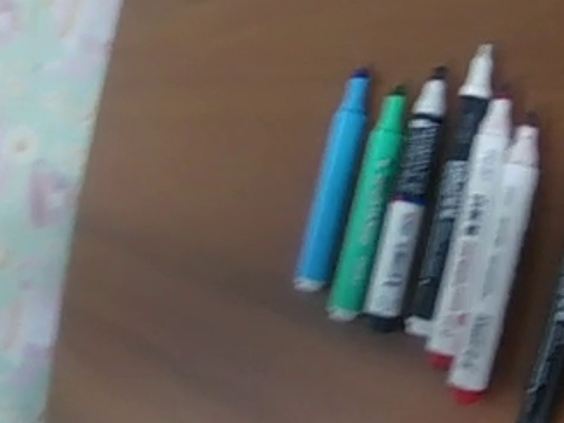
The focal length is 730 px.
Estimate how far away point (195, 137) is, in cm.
51.5
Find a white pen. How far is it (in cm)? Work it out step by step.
Pixel: (471, 366)
Edge pixels: (462, 403), (536, 124)
Size in pixels = sqrt((536 - 462)**2 + (403 - 124)**2) = 289 px
Real size ~ 12.7 cm
Distance from the camera = focal length * real size / size in pixels = 730 * 12.7 / 289 = 32.1 cm
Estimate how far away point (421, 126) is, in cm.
34.6
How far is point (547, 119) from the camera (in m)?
0.313
